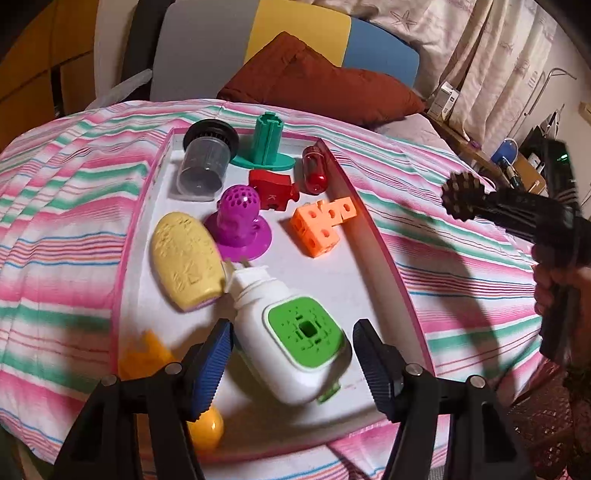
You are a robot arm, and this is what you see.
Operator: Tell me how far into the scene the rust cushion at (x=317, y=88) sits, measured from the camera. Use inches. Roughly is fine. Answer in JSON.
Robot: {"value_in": 18}
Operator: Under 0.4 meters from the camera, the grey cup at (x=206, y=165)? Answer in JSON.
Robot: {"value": true}
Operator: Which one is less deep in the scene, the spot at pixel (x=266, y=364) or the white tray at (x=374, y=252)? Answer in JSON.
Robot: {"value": "spot at pixel (x=266, y=364)"}
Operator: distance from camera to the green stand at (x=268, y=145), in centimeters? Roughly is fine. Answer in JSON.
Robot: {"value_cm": 23}
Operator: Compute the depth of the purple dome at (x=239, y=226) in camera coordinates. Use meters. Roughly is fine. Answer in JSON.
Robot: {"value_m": 0.16}
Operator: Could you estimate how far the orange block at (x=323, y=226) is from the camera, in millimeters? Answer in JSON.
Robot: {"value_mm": 187}
